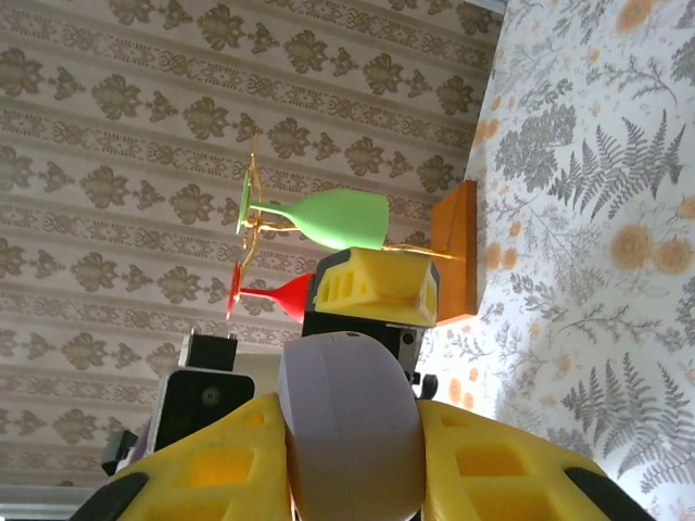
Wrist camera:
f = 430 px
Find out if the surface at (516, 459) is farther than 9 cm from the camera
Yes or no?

no

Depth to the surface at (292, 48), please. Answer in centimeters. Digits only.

68.9

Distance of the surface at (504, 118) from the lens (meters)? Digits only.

0.611

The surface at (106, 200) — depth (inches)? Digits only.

26.7

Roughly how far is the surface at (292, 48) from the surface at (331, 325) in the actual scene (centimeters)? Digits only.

61.2

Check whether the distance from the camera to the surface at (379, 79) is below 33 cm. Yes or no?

no

